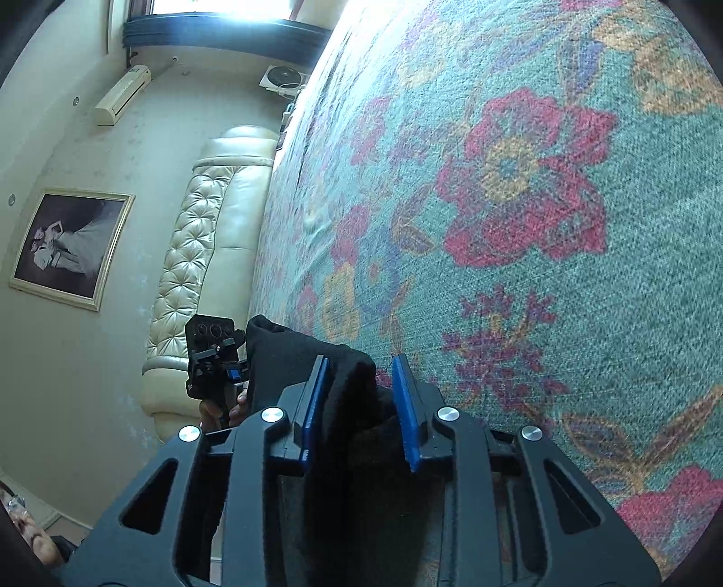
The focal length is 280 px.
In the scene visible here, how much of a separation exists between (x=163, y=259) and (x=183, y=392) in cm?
90.6

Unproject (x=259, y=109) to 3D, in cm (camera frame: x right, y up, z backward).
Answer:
(-95.7, 169.9, -200.9)

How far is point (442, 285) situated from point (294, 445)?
79mm

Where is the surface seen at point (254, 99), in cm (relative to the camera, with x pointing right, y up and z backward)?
(-104.1, 185.9, -201.9)

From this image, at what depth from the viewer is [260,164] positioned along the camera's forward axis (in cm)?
151.6

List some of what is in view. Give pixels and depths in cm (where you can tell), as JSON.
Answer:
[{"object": "pants", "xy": [285, 352]}, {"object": "bedspread", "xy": [542, 235], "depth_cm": 6.7}, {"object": "cream tufted headboard", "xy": [190, 253], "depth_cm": 131.2}]

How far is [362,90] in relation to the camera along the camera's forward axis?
23.8 cm

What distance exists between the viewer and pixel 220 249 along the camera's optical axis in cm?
133.7

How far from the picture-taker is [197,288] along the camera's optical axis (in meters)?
1.259

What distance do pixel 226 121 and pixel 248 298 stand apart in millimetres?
1735

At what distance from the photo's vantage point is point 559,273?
61mm

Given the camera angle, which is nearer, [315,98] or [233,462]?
[233,462]

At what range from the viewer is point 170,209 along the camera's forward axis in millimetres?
1514

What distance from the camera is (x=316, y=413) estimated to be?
0.281 ft

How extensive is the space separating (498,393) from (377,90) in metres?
0.246

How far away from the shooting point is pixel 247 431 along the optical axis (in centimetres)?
6.6

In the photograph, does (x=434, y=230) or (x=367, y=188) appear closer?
(x=434, y=230)

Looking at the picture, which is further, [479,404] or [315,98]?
[315,98]
